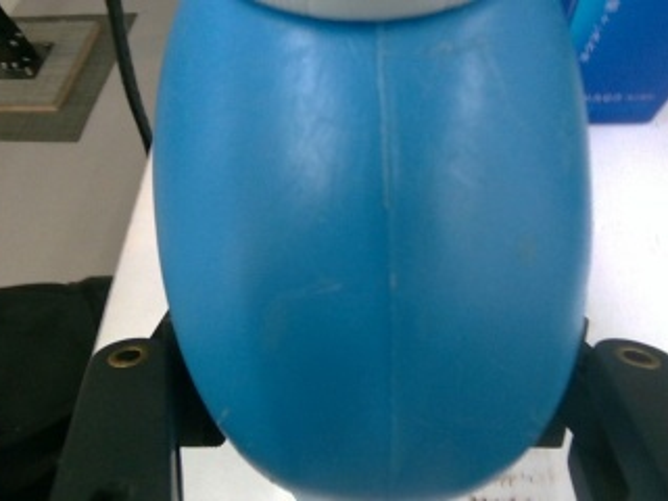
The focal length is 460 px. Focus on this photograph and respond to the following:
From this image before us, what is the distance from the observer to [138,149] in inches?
49.26

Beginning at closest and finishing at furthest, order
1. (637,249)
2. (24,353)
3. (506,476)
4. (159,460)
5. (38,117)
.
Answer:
(159,460), (506,476), (637,249), (24,353), (38,117)

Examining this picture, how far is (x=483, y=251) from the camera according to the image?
0.056 m

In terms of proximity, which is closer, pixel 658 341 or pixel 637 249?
pixel 658 341

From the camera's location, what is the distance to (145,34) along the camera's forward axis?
4.850 feet

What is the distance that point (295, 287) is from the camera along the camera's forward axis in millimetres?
57

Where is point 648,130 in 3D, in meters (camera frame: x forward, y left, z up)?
(0.344, -0.231, 0.089)

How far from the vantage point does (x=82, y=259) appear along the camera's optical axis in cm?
108.4

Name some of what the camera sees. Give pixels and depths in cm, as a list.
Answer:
- blue bottle (370, 241): 5.5 cm

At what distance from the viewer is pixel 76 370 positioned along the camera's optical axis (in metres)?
0.376

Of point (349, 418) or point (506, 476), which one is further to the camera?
point (506, 476)

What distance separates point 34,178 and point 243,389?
4.727 ft

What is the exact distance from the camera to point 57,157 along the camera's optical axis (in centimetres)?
125.4

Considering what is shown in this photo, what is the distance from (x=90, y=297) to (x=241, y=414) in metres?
0.409

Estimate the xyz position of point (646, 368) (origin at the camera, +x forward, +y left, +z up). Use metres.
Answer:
(0.074, -0.049, -0.019)

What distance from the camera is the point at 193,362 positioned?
0.065 metres
